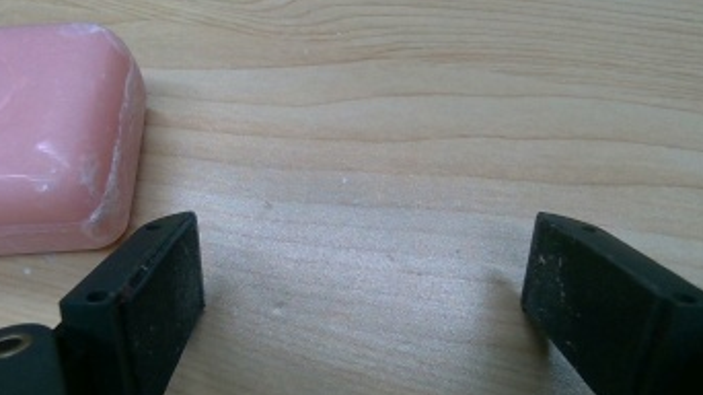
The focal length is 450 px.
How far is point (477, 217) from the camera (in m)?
0.115
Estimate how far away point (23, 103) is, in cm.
9.6
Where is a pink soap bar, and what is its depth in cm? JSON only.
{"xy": [19, 97], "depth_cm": 9.7}
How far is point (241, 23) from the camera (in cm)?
14.8
